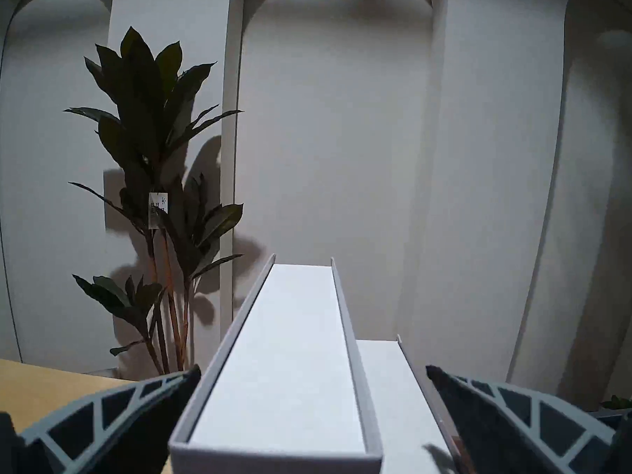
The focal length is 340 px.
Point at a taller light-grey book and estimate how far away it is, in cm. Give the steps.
Pixel: (275, 439)
Edges: (169, 442), (380, 442)
Size in the image = 380 - 169 = 211 px
Actual size ≈ 4.0 cm
Distance = focal length × actual size / size in the image = 340 × 4.0 / 211 = 6.4 cm
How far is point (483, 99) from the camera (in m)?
1.192
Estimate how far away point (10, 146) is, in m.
1.425
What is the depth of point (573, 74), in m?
1.315
